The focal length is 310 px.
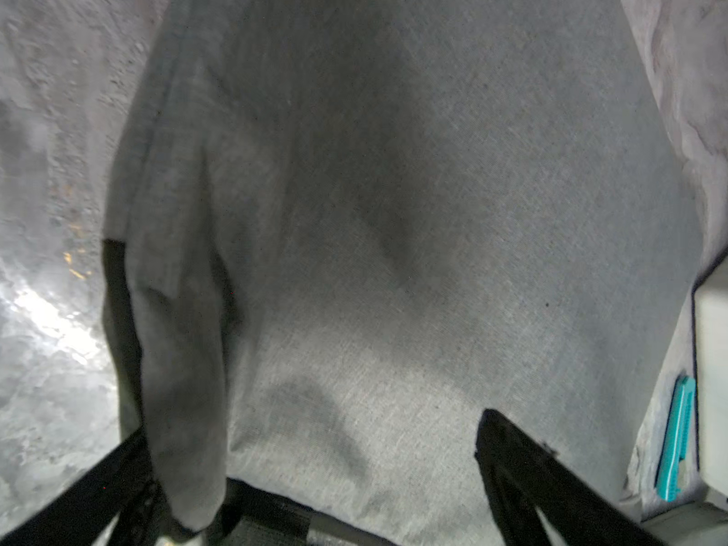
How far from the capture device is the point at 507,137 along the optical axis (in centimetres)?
14.6

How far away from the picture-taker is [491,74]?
5.42 inches

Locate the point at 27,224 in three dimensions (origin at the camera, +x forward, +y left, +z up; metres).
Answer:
(0.094, 0.117, 0.016)

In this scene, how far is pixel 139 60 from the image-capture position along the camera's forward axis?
10.2cm

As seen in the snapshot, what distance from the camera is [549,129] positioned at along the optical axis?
0.527 feet

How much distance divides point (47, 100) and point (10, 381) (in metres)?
0.094

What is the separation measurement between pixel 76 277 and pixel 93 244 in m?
0.013

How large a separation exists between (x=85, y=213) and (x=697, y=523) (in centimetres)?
71.7

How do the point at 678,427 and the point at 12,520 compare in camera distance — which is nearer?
the point at 12,520

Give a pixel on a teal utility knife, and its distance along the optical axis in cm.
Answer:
[675, 439], 38.3 cm

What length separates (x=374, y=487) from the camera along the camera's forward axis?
152mm

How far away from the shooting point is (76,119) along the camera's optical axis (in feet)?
0.314

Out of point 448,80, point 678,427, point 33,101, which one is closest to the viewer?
point 33,101

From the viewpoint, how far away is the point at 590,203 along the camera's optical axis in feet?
0.611

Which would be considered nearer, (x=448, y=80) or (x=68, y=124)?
(x=68, y=124)

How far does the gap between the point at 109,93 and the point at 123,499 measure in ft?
0.393

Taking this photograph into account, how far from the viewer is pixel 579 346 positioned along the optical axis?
0.647 ft

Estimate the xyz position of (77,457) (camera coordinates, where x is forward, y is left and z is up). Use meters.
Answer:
(0.113, 0.115, -0.069)
